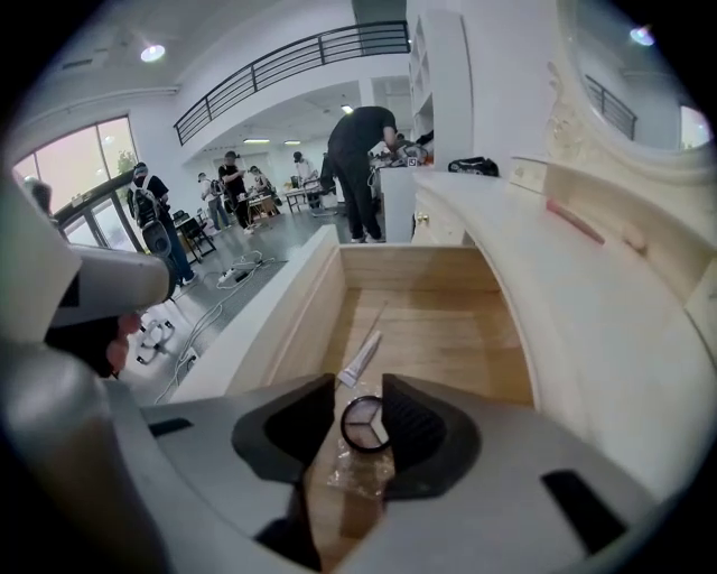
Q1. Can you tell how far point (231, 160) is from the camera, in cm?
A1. Measured from the camera, point (231, 160) is 203.5 cm away.

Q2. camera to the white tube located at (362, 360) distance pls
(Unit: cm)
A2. The white tube located at (362, 360) is at a depth of 17.5 cm.

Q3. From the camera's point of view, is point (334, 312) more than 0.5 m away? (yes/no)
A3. no

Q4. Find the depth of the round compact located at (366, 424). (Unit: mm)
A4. Relative to the camera, the round compact located at (366, 424) sits at a depth of 120 mm.

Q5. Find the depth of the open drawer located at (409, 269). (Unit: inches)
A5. The estimated depth of the open drawer located at (409, 269) from the camera is 9.0 in.

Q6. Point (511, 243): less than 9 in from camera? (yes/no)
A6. yes

